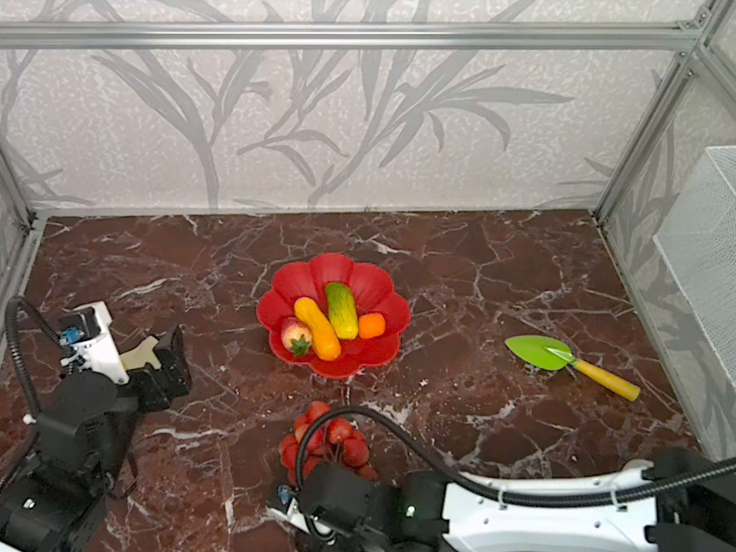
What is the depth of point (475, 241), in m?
1.206
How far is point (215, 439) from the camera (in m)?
0.935
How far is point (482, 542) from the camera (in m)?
0.549
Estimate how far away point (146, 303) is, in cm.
109.9
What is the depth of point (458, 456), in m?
0.923
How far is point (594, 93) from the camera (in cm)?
108.0
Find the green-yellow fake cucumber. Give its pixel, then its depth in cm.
(341, 302), 104.4 cm
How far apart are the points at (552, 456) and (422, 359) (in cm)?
24.0
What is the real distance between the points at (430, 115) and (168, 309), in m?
0.593
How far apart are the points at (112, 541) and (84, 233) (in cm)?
60.1
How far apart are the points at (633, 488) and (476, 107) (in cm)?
77.9
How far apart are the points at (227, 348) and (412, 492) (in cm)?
49.9
